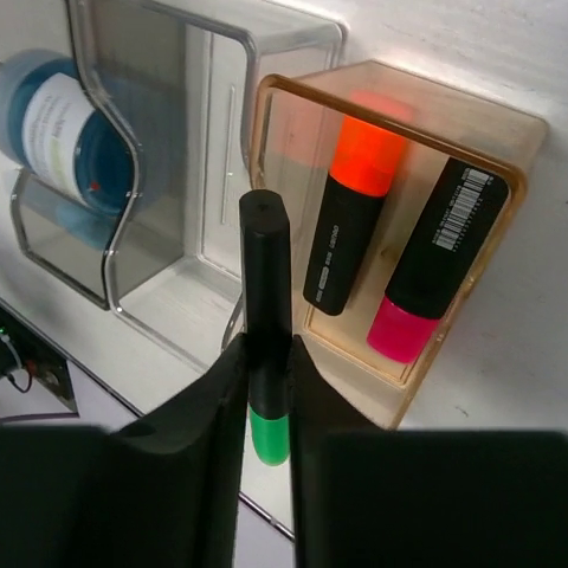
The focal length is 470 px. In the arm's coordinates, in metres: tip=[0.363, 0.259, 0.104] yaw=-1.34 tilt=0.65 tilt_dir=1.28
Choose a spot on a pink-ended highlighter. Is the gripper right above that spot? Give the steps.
Pink-ended highlighter: at (432, 266)
Going straight down, the gripper lands at: (270, 342)
Offset right in the image ~ 0.027 m
Offset up in the image ~ 0.003 m
Image right, in the arm's axes = (cos(yaw), sin(yaw)) = (cos(-1.34), sin(-1.34)) = (0.229, -0.973)
Image up, in the arm's axes = (-sin(yaw), cos(yaw)) = (0.973, 0.229)
Move = offset right * image right + offset up * image up = 0.027 * (0.229, -0.973) + 0.003 * (0.973, 0.229) = (0.009, -0.026) m
Target = tip + move = (0.363, 0.259) + (0.009, -0.026) = (0.372, 0.233) m
Distance to move = sqrt(0.009**2 + (-0.026)**2) = 0.028 m
Lined up (within 0.02 m)? 0.028 >= 0.02, so no
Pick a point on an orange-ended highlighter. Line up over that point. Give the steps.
Orange-ended highlighter: at (352, 213)
Going straight down, the gripper lands at: (270, 342)
Offset right in the image ~ -0.008 m, after correcting for the viewing angle (in raw pixels, the point is right of the landing spot)
Offset up in the image ~ 0.017 m
Image right, in the arm's axes = (cos(yaw), sin(yaw)) = (cos(-1.34), sin(-1.34)) = (0.229, -0.973)
Image up, in the arm's axes = (-sin(yaw), cos(yaw)) = (0.973, 0.229)
Move = offset right * image right + offset up * image up = -0.008 * (0.229, -0.973) + 0.017 * (0.973, 0.229) = (0.015, 0.012) m
Target = tip + move = (0.363, 0.259) + (0.015, 0.012) = (0.378, 0.271) m
Distance to move = sqrt(0.015**2 + 0.012**2) = 0.019 m
Lined up before moving (within 0.02 m)? 0.019 < 0.02, so yes
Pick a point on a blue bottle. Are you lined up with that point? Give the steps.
Blue bottle: at (53, 124)
Going straight down, the gripper lands at: (270, 342)
Offset right in the image ~ -0.133 m
Offset up in the image ~ 0.046 m
Image right, in the arm's axes = (cos(yaw), sin(yaw)) = (cos(-1.34), sin(-1.34)) = (0.229, -0.973)
Image up, in the arm's axes = (-sin(yaw), cos(yaw)) = (0.973, 0.229)
Move = offset right * image right + offset up * image up = -0.133 * (0.229, -0.973) + 0.046 * (0.973, 0.229) = (0.014, 0.140) m
Target = tip + move = (0.363, 0.259) + (0.014, 0.140) = (0.377, 0.399) m
Distance to move = sqrt(0.014**2 + 0.140**2) = 0.141 m
Lined up (within 0.02 m)? 0.141 >= 0.02, so no
